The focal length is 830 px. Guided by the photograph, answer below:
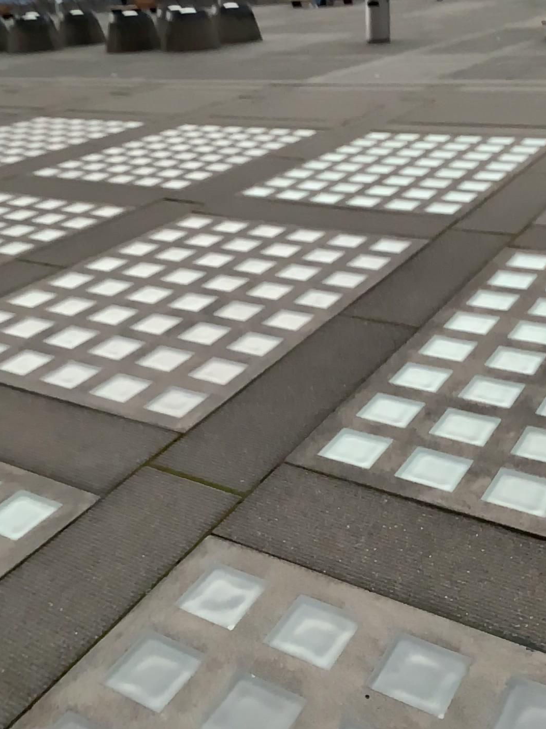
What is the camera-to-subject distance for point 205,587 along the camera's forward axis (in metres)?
2.17

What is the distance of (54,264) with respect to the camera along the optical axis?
4.61m

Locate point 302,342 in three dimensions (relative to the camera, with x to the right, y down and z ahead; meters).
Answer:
(0.12, -0.09, 3.48)

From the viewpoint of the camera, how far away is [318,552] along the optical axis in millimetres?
2261

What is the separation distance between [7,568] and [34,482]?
42 centimetres

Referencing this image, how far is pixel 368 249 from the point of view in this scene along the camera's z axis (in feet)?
14.7

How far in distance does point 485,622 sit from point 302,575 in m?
0.47

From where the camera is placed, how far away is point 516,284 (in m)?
3.84

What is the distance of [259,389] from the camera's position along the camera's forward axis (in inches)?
123

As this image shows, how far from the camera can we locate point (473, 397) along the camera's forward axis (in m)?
2.96

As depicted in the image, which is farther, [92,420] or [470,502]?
[92,420]

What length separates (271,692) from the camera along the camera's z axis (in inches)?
73.7

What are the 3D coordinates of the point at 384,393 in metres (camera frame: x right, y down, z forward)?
(0.41, 0.10, 3.04)

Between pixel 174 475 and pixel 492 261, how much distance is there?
2.23 meters

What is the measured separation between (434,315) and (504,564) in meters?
1.63

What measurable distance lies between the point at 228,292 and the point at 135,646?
229 cm

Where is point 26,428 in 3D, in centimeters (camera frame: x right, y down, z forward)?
(-88, 23, 299)

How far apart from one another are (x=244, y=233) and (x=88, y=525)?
9.03ft

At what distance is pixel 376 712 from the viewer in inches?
70.8
